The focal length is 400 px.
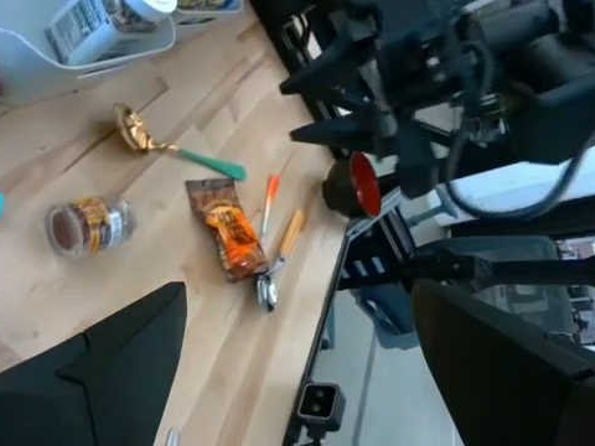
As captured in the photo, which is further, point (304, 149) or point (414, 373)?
point (414, 373)

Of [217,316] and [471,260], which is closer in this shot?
[217,316]

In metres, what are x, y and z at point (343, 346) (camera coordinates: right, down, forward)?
(0.258, 0.701, 2.301)

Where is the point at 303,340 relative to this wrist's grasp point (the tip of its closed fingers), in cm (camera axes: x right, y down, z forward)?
(0.5, 13.3, 41.7)

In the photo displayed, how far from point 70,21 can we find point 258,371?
37.3 cm

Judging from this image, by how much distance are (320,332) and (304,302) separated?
54 mm

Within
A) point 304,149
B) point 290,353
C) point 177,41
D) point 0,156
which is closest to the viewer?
point 0,156

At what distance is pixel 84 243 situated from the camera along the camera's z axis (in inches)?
10.45

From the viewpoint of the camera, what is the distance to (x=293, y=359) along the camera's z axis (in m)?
0.498

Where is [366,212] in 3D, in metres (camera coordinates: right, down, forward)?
(0.106, -0.016, 0.642)

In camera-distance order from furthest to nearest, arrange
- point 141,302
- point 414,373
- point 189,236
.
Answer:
point 414,373, point 189,236, point 141,302

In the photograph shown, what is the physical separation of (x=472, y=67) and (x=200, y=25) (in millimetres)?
284

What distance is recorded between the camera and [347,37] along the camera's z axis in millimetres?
326

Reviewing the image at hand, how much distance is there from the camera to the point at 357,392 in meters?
2.329

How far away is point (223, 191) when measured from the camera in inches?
17.94

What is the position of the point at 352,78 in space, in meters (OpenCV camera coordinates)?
(0.047, -0.126, 0.356)

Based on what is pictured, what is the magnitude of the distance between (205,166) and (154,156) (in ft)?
0.229

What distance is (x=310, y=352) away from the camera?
1.752 ft

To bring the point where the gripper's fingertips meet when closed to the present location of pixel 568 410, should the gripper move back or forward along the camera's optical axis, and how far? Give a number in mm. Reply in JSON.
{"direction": "back", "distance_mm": 48}

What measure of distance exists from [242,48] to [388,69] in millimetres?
331

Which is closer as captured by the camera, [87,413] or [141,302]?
[87,413]

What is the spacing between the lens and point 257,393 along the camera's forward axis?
1.409 ft

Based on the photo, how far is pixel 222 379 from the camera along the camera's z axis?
0.391 metres

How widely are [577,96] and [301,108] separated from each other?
0.470 meters

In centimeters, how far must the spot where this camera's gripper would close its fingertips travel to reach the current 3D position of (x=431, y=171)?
20.8

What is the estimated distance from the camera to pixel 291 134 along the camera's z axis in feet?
1.101

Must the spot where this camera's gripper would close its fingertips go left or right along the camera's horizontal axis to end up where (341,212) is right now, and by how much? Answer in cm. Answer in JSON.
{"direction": "right", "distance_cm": 6.9}
